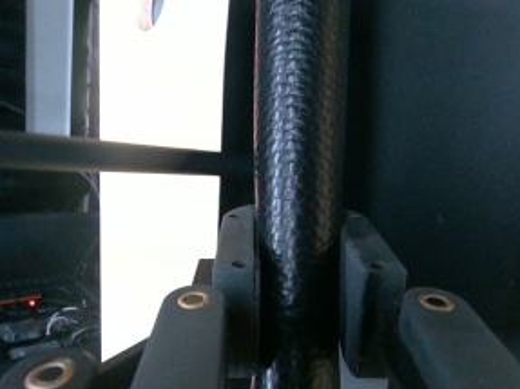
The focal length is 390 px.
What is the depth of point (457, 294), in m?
0.151
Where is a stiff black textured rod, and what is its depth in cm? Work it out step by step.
Position in the image: (303, 28)
Opposite edges: (259, 216), (340, 218)
Size in the image = √((340 - 259)² + (218 - 216)²) = 81 px
Real size ≈ 1.9 cm
Distance = focal length · real size / size in the image = 390 · 1.9 / 81 = 9.1 cm
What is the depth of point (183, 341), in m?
0.062
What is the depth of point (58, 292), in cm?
163.1
